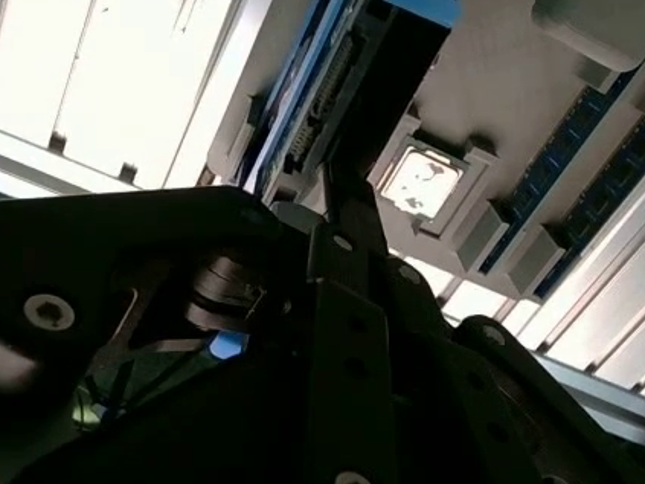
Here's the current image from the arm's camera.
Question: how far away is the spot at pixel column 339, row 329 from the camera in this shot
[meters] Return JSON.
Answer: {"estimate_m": 0.094}

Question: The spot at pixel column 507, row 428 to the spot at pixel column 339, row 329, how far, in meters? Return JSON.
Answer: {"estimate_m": 0.028}

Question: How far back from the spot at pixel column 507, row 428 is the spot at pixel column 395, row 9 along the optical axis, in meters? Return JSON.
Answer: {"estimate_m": 0.052}

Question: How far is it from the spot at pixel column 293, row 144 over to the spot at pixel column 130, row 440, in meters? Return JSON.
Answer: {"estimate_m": 0.103}

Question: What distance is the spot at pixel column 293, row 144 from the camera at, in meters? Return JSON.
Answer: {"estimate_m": 0.158}

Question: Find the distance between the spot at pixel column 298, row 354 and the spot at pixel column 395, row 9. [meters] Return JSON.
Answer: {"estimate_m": 0.088}

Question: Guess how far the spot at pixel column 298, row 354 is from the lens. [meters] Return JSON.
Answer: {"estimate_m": 0.092}

